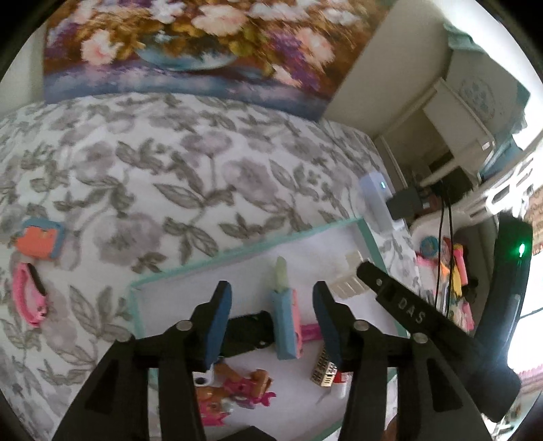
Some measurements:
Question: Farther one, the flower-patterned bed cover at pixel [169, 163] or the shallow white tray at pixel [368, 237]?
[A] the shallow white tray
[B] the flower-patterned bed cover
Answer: A

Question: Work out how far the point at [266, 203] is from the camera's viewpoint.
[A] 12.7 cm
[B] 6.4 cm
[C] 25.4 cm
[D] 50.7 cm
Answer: C

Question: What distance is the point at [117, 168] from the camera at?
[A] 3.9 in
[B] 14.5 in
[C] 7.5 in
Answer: C

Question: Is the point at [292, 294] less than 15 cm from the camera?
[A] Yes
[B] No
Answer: B

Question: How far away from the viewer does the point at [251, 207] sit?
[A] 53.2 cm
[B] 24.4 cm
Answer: B

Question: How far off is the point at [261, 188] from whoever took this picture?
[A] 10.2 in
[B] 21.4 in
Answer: A

